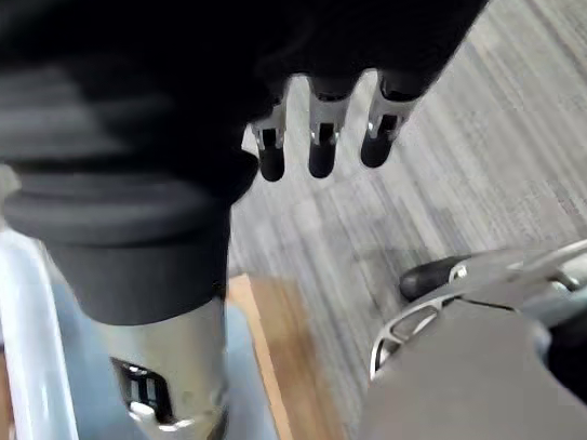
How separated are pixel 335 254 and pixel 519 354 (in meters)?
0.533

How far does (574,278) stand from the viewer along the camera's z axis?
0.149 meters

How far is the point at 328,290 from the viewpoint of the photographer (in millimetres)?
632

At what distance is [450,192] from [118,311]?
60.4 centimetres

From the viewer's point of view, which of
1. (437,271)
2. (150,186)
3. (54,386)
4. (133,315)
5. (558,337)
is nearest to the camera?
(150,186)

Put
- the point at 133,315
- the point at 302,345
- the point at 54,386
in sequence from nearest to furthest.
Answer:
the point at 133,315
the point at 54,386
the point at 302,345

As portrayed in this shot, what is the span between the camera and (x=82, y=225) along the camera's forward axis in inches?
2.51

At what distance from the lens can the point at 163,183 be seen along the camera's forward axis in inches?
2.59

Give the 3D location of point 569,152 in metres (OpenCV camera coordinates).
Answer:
(0.431, -0.104, 0.545)

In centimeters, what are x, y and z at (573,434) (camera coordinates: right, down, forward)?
(6.9, 5.3, 8.0)

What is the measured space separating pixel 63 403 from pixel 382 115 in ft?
0.844

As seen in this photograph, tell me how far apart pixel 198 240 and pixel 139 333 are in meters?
0.040

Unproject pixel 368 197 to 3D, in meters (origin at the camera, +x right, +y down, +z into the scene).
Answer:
(0.143, -0.043, 0.642)

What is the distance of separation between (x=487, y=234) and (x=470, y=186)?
3.36 inches

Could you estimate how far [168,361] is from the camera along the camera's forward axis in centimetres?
10.4

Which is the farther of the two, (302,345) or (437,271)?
(302,345)

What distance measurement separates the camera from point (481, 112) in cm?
60.2

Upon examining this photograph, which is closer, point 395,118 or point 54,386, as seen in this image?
point 395,118

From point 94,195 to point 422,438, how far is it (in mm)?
124

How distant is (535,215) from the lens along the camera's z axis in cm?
54.4

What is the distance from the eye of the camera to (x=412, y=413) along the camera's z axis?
12.0 centimetres

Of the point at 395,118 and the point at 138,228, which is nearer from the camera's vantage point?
the point at 138,228

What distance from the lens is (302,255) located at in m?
0.665
